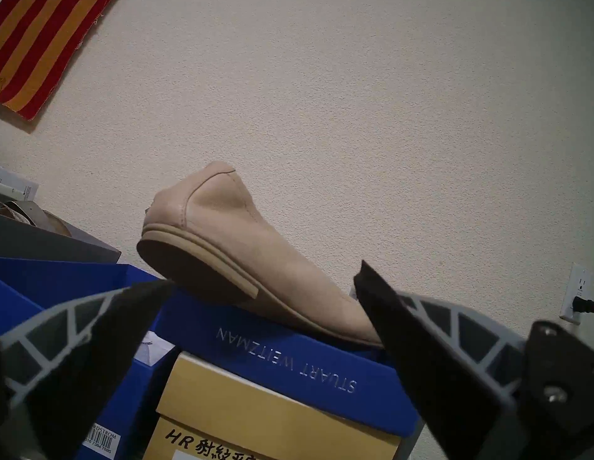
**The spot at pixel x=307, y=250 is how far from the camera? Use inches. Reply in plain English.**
In camera coordinates, the spot at pixel x=307, y=250 has a depth of 20.4 in.

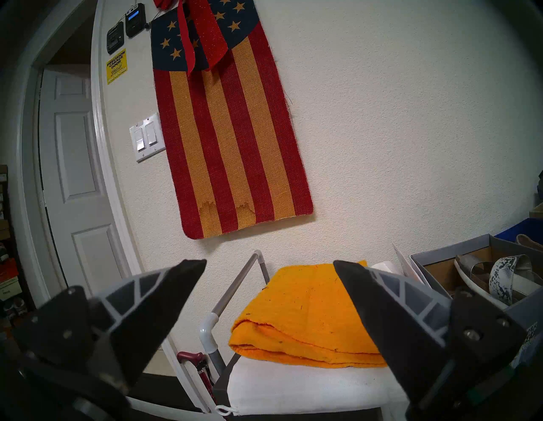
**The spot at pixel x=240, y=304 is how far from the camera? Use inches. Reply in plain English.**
In camera coordinates, the spot at pixel x=240, y=304 has a depth of 21.9 in.

